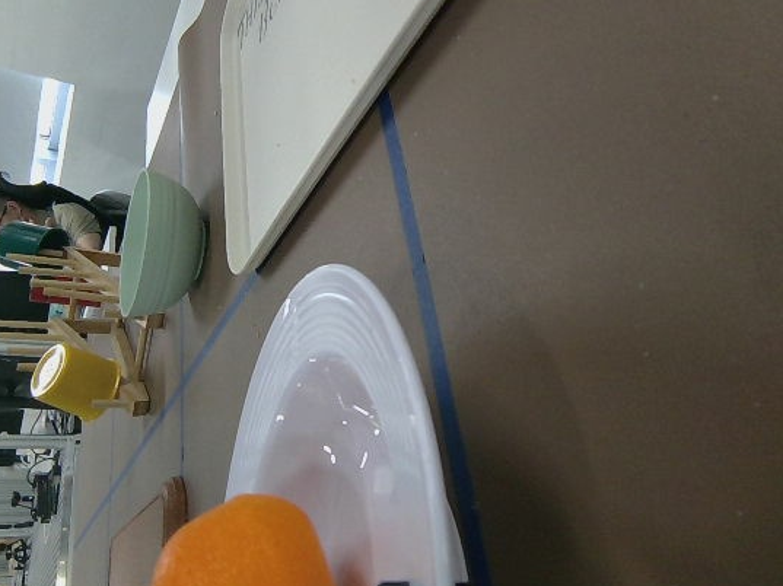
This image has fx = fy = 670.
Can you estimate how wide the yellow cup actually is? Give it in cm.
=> 9.3 centimetres
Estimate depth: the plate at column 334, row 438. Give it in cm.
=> 24.8 centimetres
